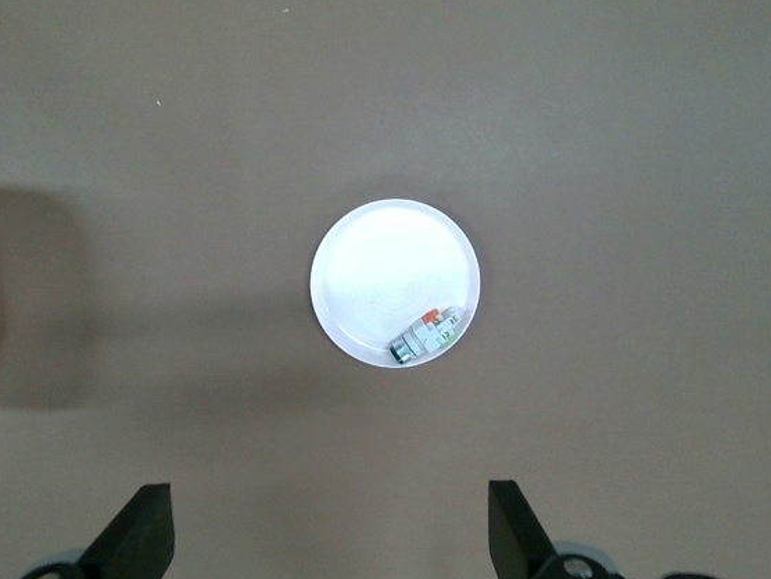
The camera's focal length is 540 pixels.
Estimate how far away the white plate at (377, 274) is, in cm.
59.1
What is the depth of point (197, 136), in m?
0.58
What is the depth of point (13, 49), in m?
0.57
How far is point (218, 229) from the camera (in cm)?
59.5
